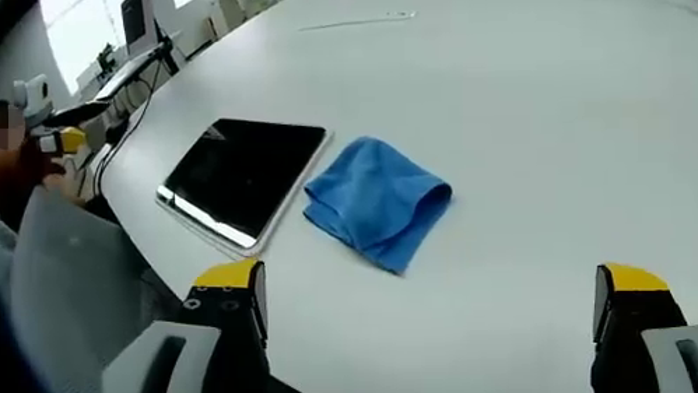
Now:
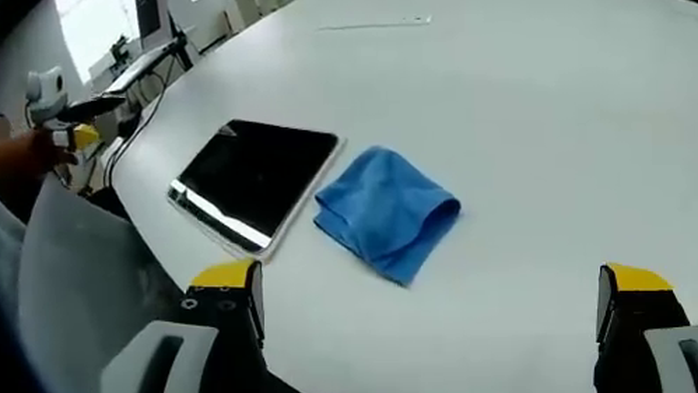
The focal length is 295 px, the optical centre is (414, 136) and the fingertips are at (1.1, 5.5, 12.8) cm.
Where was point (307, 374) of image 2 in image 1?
[303, 372]
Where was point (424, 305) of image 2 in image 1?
[419, 295]
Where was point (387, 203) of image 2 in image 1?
[376, 193]
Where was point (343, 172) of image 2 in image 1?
[331, 163]
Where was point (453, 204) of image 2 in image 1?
[444, 189]
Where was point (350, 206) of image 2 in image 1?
[339, 197]
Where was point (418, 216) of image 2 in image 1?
[410, 203]
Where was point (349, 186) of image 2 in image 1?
[337, 177]
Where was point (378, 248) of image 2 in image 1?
[370, 236]
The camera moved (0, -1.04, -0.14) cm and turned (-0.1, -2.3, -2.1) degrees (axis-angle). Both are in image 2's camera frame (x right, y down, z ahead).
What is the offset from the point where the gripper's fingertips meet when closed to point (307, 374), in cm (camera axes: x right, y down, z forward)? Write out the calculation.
In image 1: (303, 372)
Lens distortion: too large to triangulate
Depth by eye ≈ 14.0 cm
Right of the camera ≈ -7.2 cm
Down from the camera ≈ 16.0 cm
Offset = (right, down, depth) - fingertips = (-7.2, 16.0, 14.0) - (1.1, 5.5, 12.8) = (-8.3, 10.5, 1.2) cm
Between the fingers? no
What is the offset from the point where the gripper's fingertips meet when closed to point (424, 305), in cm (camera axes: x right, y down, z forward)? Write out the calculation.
In image 1: (419, 295)
Lens distortion: too large to triangulate
Depth by eye ≈ 17.5 cm
Right of the camera ≈ 0.7 cm
Down from the camera ≈ 11.4 cm
Offset = (right, down, depth) - fingertips = (0.7, 11.4, 17.5) - (1.1, 5.5, 12.8) = (-0.4, 5.9, 4.7) cm
Between the fingers? no
